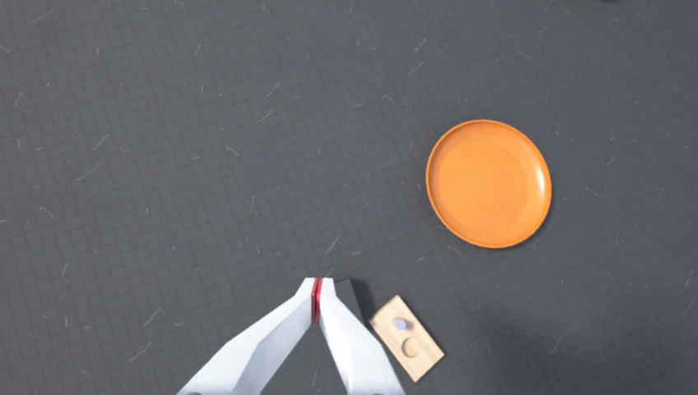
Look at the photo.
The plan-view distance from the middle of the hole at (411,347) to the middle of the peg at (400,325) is 2.6 centimeters.
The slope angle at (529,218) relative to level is 32 degrees.
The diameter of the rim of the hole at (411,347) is 1.8 centimeters.
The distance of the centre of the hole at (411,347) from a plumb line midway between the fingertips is 11.2 centimeters.
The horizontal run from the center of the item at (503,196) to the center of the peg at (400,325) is 16.7 centimeters.
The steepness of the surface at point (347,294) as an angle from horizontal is 0 degrees.
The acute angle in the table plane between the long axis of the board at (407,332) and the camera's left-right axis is 52 degrees.
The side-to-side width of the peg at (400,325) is 0.9 centimeters.
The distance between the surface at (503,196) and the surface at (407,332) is 17.1 centimeters.
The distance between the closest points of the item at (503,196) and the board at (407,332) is 8.1 centimeters.
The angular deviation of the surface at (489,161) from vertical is 90 degrees.
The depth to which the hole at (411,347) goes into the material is 0.6 centimeters.
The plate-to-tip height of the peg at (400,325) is 1.5 centimeters.
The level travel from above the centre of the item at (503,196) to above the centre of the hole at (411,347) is 17.9 centimeters.
